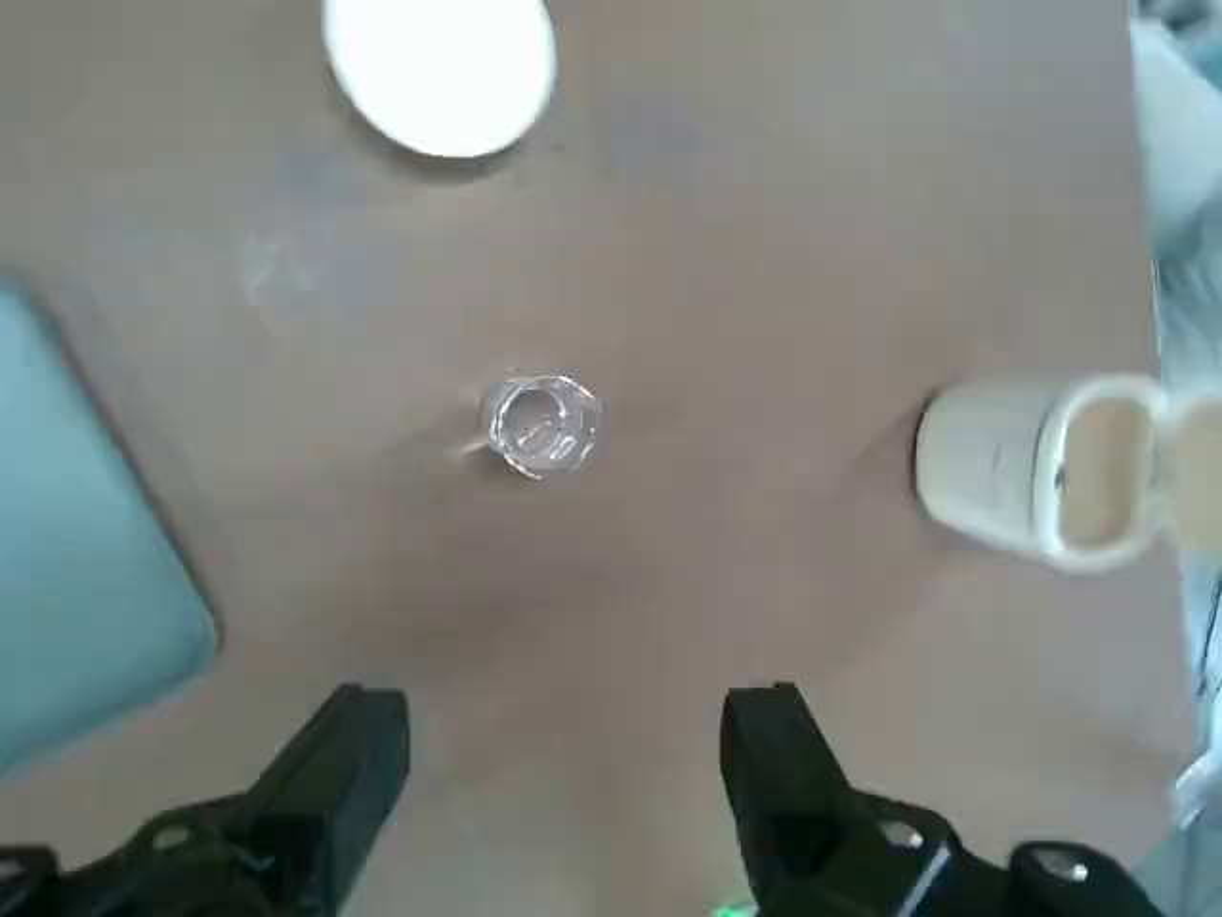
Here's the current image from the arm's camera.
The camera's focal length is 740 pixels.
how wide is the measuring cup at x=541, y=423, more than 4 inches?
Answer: No
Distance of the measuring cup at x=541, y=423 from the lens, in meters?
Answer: 0.497 meters from the camera.
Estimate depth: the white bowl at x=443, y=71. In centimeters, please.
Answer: That's 42.0 centimeters.
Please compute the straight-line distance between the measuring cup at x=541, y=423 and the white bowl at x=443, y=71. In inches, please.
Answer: Approximately 8.5 inches.
